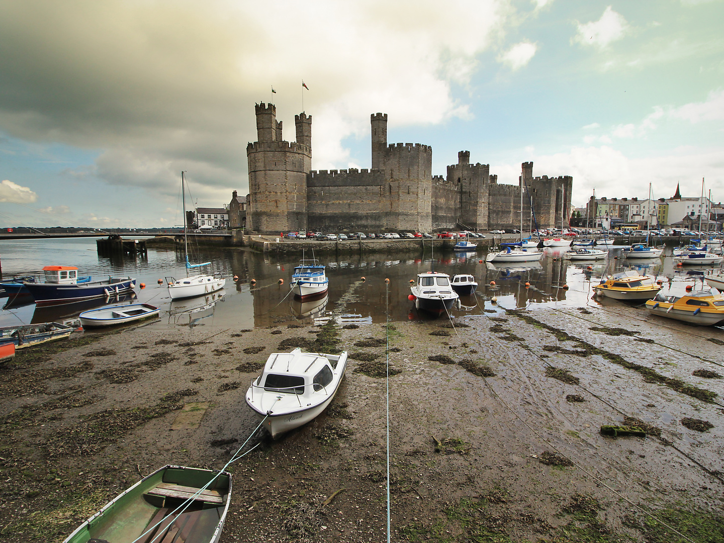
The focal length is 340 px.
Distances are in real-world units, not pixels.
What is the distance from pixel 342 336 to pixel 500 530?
23.1 feet

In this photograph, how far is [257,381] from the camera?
545 cm

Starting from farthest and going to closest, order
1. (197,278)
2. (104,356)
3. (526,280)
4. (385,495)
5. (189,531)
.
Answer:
(526,280) → (197,278) → (104,356) → (385,495) → (189,531)

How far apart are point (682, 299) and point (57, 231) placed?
252 feet

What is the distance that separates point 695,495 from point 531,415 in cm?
206

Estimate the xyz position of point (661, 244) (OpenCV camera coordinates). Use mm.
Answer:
(44288, -4003, 50401)

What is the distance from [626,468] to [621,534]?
1.24 m

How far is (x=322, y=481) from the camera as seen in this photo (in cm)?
430

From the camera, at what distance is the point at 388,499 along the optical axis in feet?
12.2

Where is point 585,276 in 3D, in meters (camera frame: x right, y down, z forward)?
(14.95, 0.31, 22.85)

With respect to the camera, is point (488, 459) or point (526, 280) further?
point (526, 280)

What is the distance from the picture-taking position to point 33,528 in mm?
3665

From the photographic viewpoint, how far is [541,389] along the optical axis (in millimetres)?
6666

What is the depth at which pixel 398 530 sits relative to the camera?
3583mm

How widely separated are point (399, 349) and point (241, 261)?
24.6m

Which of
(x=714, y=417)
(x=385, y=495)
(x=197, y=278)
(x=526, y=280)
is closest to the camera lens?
(x=385, y=495)

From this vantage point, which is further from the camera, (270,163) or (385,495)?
(270,163)

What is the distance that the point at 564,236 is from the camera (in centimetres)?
5036

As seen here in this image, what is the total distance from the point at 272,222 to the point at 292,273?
1694 cm

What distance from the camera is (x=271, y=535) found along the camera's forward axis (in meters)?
3.53

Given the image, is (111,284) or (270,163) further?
(270,163)

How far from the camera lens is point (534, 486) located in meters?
4.16

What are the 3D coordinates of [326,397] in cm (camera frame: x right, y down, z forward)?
(-55, 195, 536)
